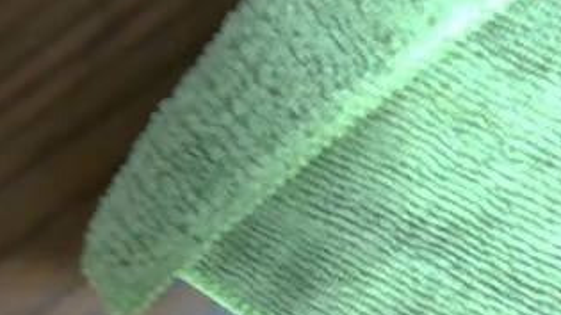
Please give distance of the surface at (68,212) from the surface at (392,130). In cm, please.
=> 7.0 centimeters
Estimate the distance between the camera and the surface at (123,4). In cm, please.
=> 12.3 centimeters
is the camera less than 5.2 centimeters away from the surface at (385,201)
=> No
Now find how far the surface at (385,201) is from the surface at (159,296). In cm, please.
=> 5.4 centimeters
What's the distance to the surface at (68,212) from the camera position? In cm, please.
=> 12.3 centimeters
what is distance of the surface at (98,145) to the camera
In cm, please.
=> 12.4 centimeters
need distance the surface at (98,145) to the surface at (123,4)
In cm, please.
=> 3.1 centimeters
